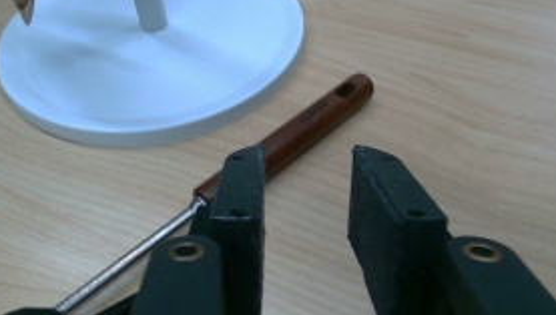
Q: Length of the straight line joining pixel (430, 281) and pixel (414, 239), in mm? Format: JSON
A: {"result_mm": 9}
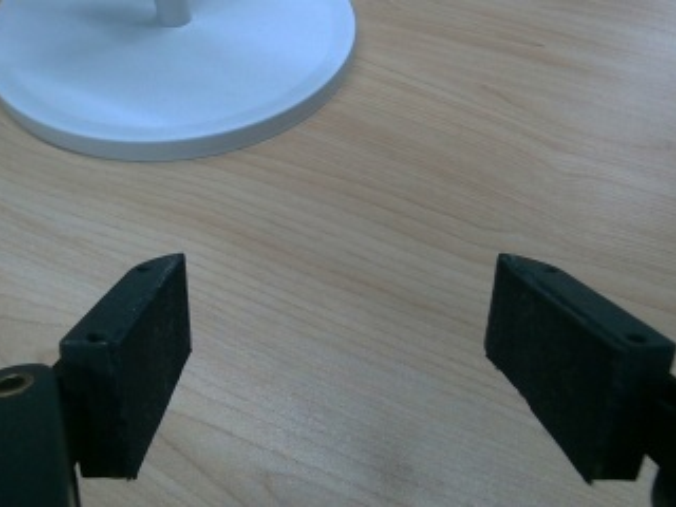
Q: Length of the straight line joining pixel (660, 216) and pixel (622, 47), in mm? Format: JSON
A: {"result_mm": 136}
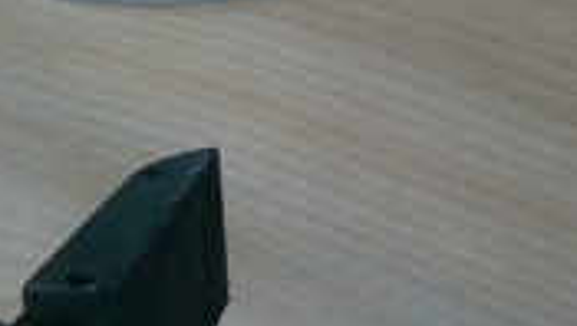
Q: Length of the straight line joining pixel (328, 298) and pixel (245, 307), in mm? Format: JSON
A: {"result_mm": 19}
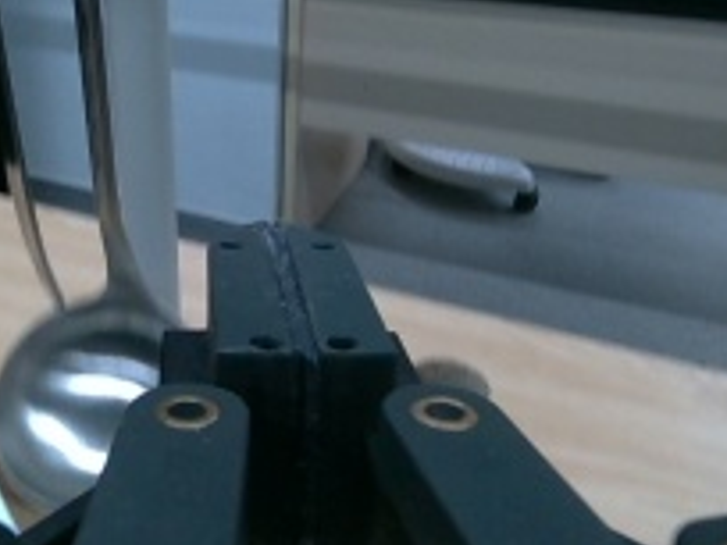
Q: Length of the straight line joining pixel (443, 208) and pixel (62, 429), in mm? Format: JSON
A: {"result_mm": 1791}
